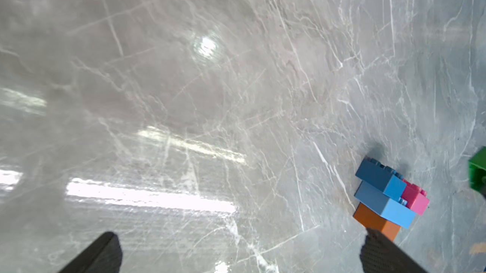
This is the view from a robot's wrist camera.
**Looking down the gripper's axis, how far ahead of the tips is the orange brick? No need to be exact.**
124 mm

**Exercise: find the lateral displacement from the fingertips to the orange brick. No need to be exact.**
right 131 mm

